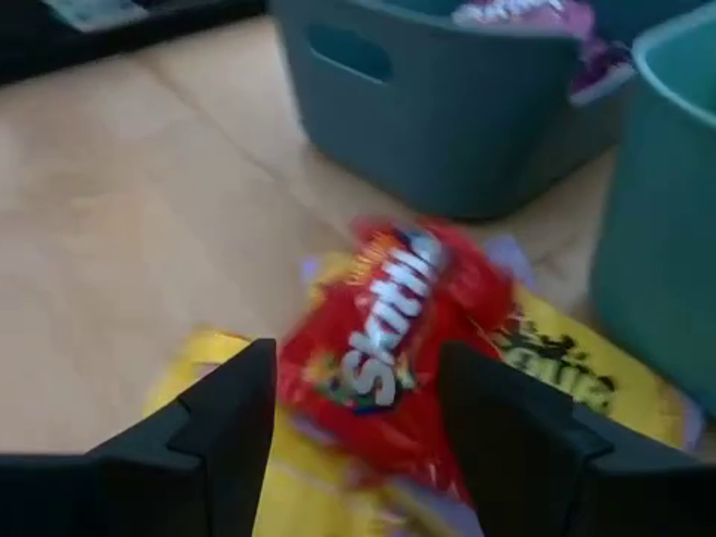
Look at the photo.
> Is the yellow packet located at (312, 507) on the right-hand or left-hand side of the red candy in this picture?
Left
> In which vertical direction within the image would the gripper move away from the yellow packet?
Up
